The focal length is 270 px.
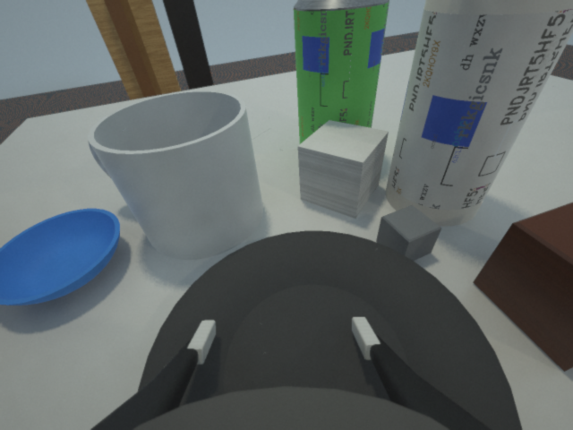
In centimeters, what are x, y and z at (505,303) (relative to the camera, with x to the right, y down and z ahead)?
(10.9, 4.4, 13.5)

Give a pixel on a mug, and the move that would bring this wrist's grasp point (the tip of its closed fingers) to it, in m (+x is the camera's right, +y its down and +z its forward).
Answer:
[186,179], offset (-0.051, -0.071, 0.011)

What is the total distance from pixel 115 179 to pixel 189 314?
83 mm

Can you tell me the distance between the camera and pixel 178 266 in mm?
177

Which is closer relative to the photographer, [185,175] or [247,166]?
[185,175]

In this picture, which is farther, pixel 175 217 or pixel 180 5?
pixel 180 5

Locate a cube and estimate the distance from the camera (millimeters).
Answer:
(408, 232), 153 millimeters

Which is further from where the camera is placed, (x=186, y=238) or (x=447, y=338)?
(x=186, y=238)

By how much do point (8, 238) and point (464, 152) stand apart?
12.72 inches

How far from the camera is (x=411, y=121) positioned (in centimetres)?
16.1

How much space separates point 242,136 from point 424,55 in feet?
0.343

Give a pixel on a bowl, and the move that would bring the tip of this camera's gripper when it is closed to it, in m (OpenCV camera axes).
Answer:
[56,256], offset (-0.157, -0.024, 0.057)

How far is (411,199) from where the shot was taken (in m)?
0.184

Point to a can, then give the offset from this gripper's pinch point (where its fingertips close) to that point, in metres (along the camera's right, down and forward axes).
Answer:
[337, 61], offset (0.037, -0.158, 0.057)

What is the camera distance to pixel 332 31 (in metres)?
0.176

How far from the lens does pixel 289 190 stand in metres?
0.229

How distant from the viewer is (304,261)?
160 mm

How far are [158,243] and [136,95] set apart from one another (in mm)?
2317

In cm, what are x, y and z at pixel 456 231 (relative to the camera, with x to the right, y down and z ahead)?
(11.3, 1.1, 18.1)

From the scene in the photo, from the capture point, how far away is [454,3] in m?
0.118

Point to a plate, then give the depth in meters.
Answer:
(308, 328), 0.136 meters

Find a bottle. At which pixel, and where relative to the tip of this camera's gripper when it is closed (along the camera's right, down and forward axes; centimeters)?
(471, 98), offset (9.1, -10.9, 0.3)

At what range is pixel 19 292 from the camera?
0.161 metres
